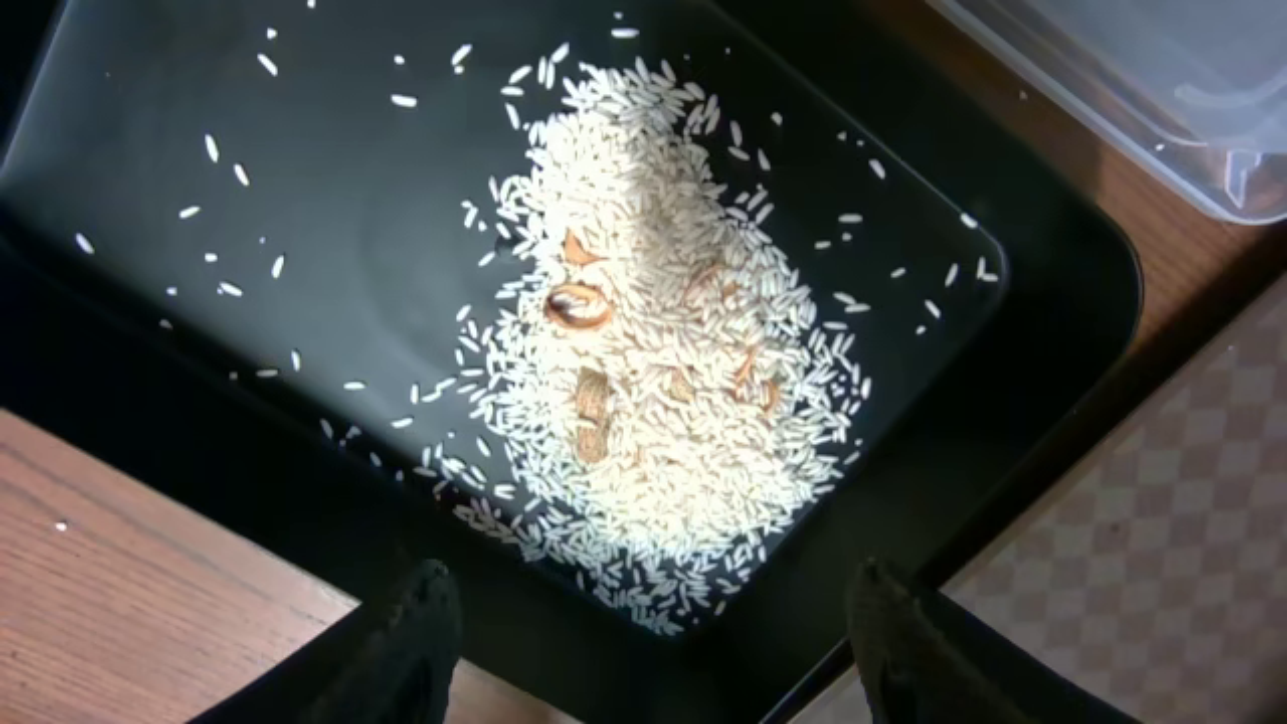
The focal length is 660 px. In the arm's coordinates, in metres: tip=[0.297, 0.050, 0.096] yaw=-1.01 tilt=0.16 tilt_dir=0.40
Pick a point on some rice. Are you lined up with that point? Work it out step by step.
Rice: pixel (664, 363)
Going straight down, the gripper lands at: (637, 378)
Offset right in the image ≈ 0.008 m
Offset up in the image ≈ 0.005 m
Image right, in the arm's axes = (cos(yaw), sin(yaw)) = (cos(-1.01), sin(-1.01)) = (0.532, -0.847)
Image up, in the arm's axes = (-sin(yaw), cos(yaw)) = (0.847, 0.532)
Move = offset right × image right + offset up × image up = 0.008 × (0.532, -0.847) + 0.005 × (0.847, 0.532) = (0.008, -0.004) m
New position = tip + move = (0.297, 0.050) + (0.008, -0.004) = (0.305, 0.046) m
Distance to move = √(0.008² + (-0.004)²) = 0.009 m
Lined up (within 0.02 m)? 0.009 < 0.02, so yes
